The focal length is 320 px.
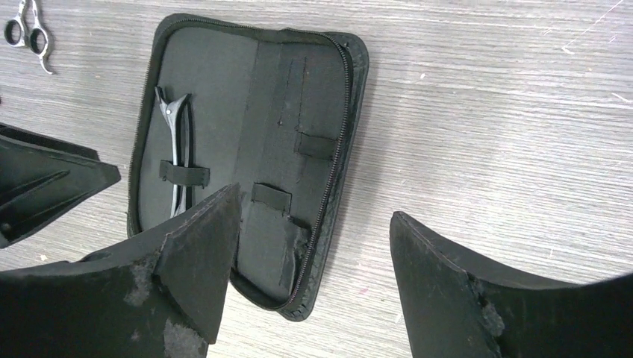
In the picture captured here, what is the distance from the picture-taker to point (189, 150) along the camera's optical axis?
27.9cm

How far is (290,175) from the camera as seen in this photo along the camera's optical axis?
0.823 ft

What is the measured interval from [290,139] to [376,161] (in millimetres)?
71

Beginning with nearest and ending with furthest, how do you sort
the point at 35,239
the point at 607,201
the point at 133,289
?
the point at 133,289 → the point at 607,201 → the point at 35,239

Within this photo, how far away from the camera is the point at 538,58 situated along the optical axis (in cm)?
22.5

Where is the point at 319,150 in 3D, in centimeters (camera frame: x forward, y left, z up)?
(23.3, -0.1, 2.2)

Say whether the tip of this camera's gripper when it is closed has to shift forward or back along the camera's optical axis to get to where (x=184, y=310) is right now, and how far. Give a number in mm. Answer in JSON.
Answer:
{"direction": "back", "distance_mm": 60}

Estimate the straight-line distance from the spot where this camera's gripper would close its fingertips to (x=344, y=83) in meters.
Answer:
0.114

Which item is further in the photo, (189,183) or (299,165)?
(189,183)

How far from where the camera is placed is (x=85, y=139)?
1.036 ft

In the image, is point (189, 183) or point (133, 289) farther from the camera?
point (189, 183)

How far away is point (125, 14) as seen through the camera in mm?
291

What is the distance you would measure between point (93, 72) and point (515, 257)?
40.3 centimetres

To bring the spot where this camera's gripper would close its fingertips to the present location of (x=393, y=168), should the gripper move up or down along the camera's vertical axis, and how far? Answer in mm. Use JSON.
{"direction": "up", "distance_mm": 26}

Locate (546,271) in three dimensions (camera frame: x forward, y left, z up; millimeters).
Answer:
(238, -170, -68)

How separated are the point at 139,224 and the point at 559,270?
34.5 centimetres

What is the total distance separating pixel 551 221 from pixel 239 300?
0.869ft

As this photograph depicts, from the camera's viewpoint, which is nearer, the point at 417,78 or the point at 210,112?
the point at 417,78

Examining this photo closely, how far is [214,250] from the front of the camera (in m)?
0.115

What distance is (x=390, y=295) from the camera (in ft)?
0.873

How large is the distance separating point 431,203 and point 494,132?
69 millimetres

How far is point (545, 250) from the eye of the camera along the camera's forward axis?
23.7cm

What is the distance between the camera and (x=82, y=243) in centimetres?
33.1

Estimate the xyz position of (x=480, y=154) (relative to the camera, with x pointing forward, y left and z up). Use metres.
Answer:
(0.240, -0.121, 0.020)

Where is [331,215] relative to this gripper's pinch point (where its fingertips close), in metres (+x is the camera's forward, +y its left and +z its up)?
(0.081, -0.012, -0.009)

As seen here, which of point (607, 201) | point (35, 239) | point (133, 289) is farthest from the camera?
point (35, 239)
